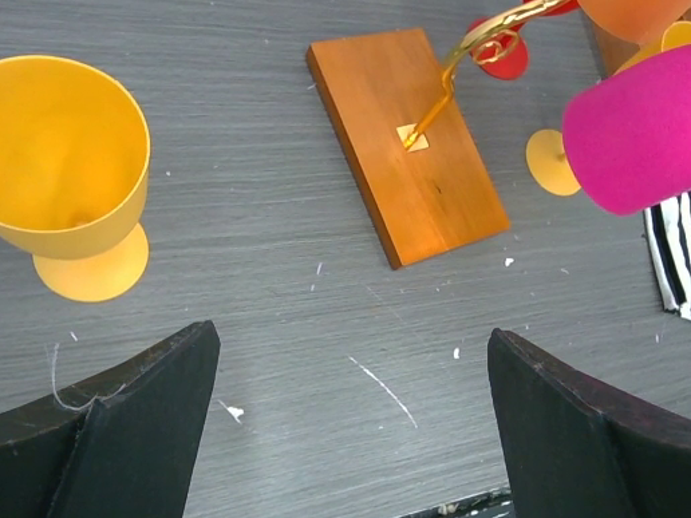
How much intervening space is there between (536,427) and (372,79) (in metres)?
0.412

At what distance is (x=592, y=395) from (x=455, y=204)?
38.2 centimetres

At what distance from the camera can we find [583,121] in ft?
1.002

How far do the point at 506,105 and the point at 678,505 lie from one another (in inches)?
21.02

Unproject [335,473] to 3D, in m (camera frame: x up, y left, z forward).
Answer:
(-0.160, 0.007, 0.387)

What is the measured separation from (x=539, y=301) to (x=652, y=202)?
0.197 m

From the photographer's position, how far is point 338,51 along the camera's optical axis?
467mm

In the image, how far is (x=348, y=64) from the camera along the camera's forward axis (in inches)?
18.37

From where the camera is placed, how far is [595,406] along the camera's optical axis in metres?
0.086

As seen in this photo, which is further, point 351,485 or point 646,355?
point 646,355

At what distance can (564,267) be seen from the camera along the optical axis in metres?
0.509

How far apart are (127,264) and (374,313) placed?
0.192 m

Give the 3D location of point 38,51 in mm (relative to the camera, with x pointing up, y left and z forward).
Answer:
(158, 234, 406)

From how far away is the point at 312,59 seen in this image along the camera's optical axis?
0.466 metres

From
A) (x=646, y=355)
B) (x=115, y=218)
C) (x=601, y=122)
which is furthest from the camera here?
(x=646, y=355)

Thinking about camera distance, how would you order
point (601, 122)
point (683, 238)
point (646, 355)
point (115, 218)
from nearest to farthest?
point (115, 218), point (601, 122), point (646, 355), point (683, 238)

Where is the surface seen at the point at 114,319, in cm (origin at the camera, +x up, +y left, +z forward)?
(-4.2, 16.2, 36.9)

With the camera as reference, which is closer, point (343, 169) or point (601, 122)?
point (601, 122)

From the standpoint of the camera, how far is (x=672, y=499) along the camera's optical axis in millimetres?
60

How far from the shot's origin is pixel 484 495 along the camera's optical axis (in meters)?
0.419

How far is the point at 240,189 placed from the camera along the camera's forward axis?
0.426 m

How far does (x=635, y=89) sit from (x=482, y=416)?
27.8cm

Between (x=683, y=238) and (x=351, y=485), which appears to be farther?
(x=683, y=238)
